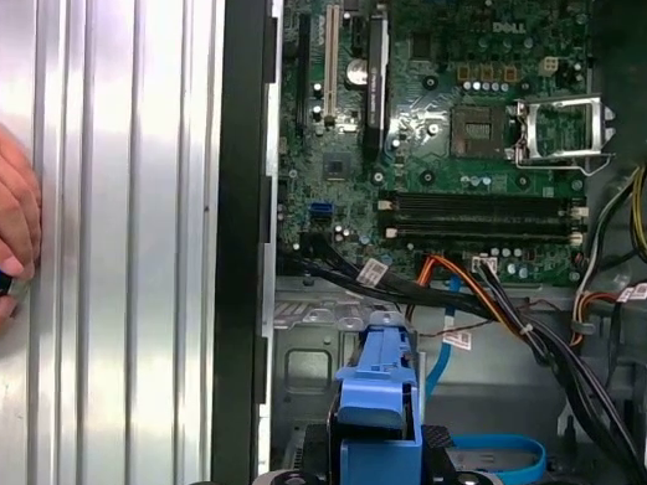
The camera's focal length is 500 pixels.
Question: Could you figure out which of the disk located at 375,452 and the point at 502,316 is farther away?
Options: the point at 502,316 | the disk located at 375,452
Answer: the point at 502,316

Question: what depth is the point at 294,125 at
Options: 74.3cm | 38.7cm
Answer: 38.7cm

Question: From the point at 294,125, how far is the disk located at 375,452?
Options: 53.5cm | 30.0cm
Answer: 30.0cm

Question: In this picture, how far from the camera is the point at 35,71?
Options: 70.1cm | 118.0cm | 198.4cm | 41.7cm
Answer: 41.7cm

